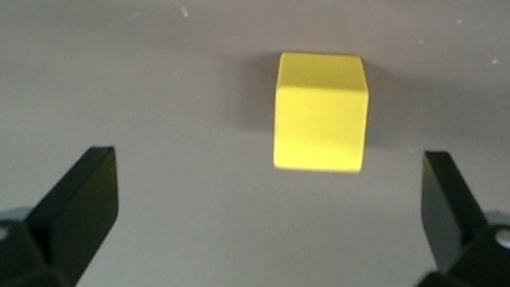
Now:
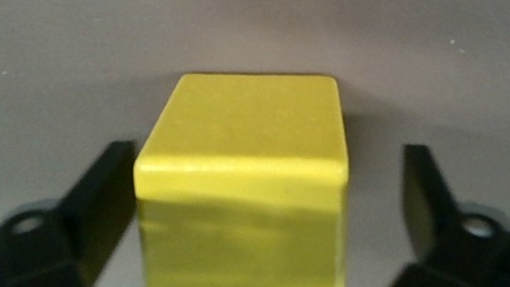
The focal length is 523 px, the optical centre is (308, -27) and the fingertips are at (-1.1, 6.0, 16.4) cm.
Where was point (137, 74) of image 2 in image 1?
[260, 52]
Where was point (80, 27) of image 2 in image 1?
[232, 26]
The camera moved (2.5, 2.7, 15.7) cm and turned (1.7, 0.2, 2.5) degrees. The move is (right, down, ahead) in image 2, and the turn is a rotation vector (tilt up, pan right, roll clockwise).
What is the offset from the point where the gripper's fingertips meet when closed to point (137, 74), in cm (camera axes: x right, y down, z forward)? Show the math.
In image 1: (260, 52)
Lens distortion: small
Corrected for the turn = (260, 52) rotated by (-1.7, -0.2, -2.5) degrees = (262, 70)
Disparity in x = 262 - 137 = 125 px
Pixels from centre = 262 - 308 = -46 px
Depth = (focal length * move right - pixels from centre * move ahead) / disparity = (523 * 2.5 - (-46) * 15.7) / 125 = (1307.5 - (-722.2)) / 125 = 2029.7 / 125 = 16.2 cm
Right of the camera = (x - centre x) * depth / focal length = (137 - 308) * 16.2 / 523 = -5.3 cm
Down from the camera = (y - centre y) * depth / focal length = (74 - (-27)) * 16.2 / 523 = 3.1 cm
From the fingertips = (right, down, depth) - fingertips = (-5.3, 3.1, 16.2) - (-1.1, 6.0, 16.4) = (-4.2, -2.9, -0.2) cm
If I closed now, would that point be between the fingertips? no
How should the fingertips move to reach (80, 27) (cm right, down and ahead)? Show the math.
In image 1: (232, 26)
Lens distortion: small
Corrected for the turn = (232, 26) rotated by (-1.7, -0.2, -2.5) degrees = (233, 45)
Disparity in x = 233 - 80 = 153 px
Pixels from centre = 233 - 308 = -75 px
Depth = (focal length * move right - pixels from centre * move ahead) / disparity = (523 * 2.5 - (-75) * 15.7) / 153 = (1307.5 - (-1177.5)) / 153 = 2485 / 153 = 16.2 cm
Right of the camera = (x - centre x) * depth / focal length = (80 - 308) * 16.2 / 523 = -7.1 cm
Down from the camera = (y - centre y) * depth / focal length = (27 - (-27)) * 16.2 / 523 = 1.7 cm
From the fingertips = (right, down, depth) - fingertips = (-7.1, 1.7, 16.2) - (-1.1, 6.0, 16.4) = (-6.0, -4.3, -0.2) cm
If I closed now, would that point be between the fingertips? no
